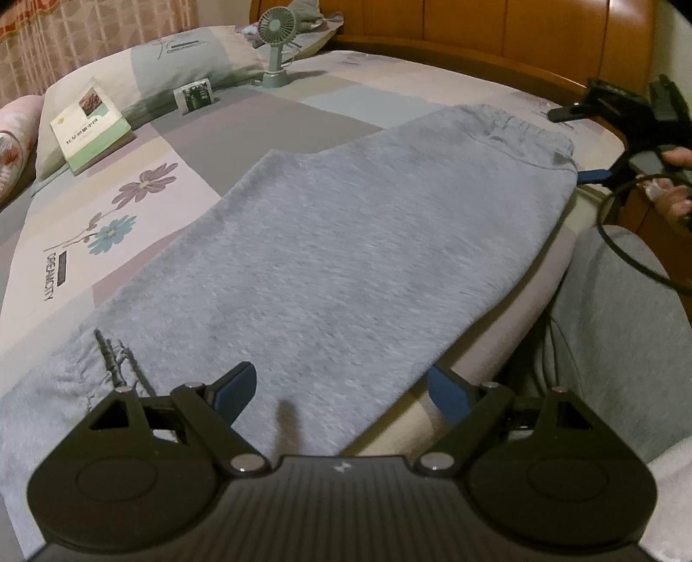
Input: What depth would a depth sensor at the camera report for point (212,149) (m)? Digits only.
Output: 0.415
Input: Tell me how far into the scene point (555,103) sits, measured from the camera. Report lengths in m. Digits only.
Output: 0.521
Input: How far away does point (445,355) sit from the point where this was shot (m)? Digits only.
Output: 0.193
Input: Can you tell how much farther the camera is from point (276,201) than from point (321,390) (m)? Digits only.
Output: 0.116
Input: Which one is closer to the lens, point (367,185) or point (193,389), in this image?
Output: point (193,389)
